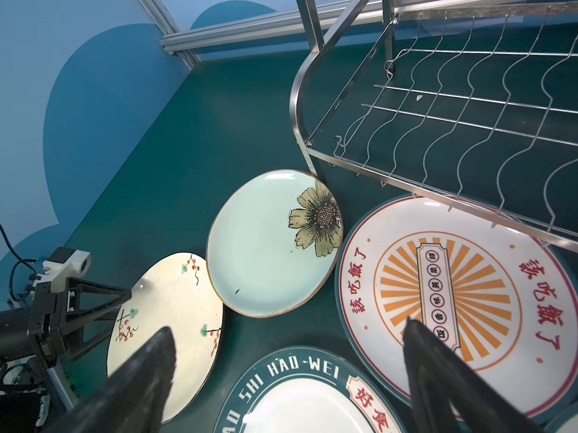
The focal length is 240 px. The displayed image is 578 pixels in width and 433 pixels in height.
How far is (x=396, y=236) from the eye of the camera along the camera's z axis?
0.293m

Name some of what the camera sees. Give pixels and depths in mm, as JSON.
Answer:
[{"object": "sunburst plate", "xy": [459, 285], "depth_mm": 253}]

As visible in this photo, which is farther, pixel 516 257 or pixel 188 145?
pixel 188 145

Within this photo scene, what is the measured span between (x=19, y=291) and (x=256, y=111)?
2.173 ft

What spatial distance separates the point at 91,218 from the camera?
0.568 m

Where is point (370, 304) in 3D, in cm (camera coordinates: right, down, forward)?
(8.8, 8.8, 27.4)

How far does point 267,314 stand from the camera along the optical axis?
28.9 cm

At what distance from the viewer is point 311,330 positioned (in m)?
0.291

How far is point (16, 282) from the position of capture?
1.791 feet

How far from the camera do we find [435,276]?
0.866 ft

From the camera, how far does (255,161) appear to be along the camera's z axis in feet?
1.445

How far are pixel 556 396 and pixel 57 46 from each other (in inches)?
35.36

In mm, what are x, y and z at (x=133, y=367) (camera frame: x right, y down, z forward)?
(-45, 40, 72)

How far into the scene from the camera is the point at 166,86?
2.264ft

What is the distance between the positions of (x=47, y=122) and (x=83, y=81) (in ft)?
0.390

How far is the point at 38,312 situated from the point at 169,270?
0.496ft

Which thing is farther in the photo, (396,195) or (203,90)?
(203,90)
